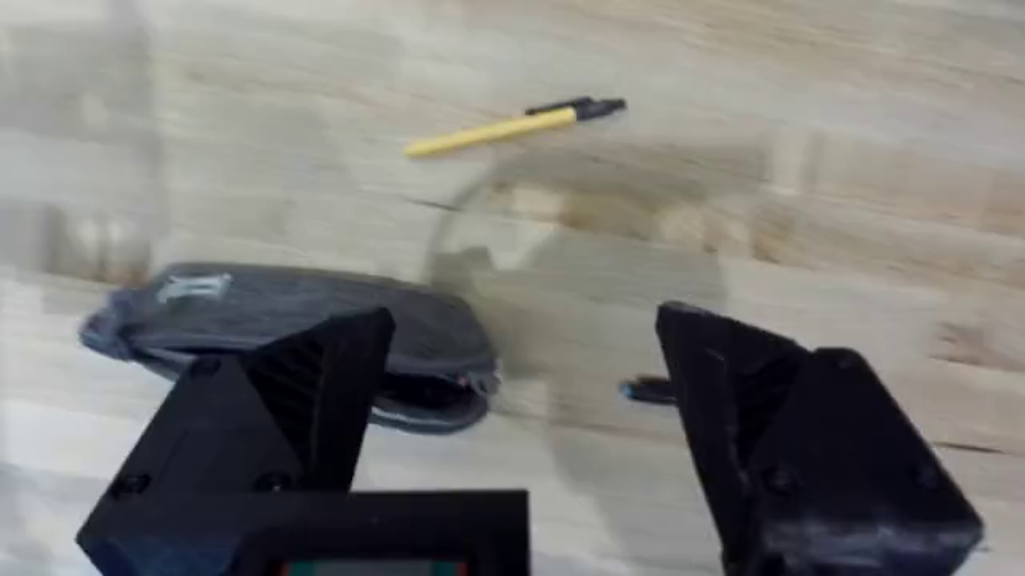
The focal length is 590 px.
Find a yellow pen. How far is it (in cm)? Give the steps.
Pixel: (574, 111)
Endpoints: (405, 147), (624, 100)
Apparent size = √((624 − 405)² + (147 − 100)²) = 224 px
Real size ≈ 14.4 cm
Distance from the camera = focal length × real size / apparent size = 590 × 14.4 / 224 = 37.9 cm
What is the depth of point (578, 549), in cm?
41.1
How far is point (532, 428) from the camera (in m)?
0.402
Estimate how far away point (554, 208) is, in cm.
38.8
